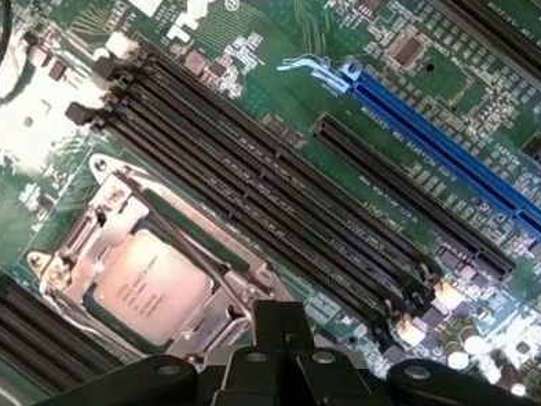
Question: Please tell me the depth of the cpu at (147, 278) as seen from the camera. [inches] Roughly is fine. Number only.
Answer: 9

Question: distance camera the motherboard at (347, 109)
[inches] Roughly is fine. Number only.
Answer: 8

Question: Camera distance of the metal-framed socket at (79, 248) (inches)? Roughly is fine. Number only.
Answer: 9

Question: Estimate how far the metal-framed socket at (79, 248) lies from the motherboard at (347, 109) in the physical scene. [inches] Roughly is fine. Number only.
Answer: 5

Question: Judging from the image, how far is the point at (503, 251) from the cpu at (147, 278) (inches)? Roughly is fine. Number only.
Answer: 6

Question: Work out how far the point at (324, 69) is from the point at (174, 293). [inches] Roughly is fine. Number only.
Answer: 4

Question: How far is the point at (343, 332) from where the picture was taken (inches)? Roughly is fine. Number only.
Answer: 9

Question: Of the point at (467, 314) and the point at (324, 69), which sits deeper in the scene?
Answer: point at (467, 314)

